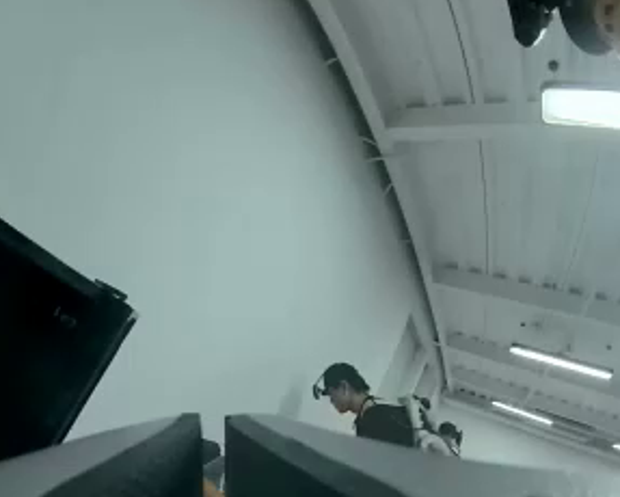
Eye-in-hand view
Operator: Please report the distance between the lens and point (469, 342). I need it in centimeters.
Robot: 431.8 cm
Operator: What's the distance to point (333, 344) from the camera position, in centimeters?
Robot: 222.4 cm
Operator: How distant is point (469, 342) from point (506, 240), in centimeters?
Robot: 212.1 cm
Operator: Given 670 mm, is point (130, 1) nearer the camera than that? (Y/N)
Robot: N
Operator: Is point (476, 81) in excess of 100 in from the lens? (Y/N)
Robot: N
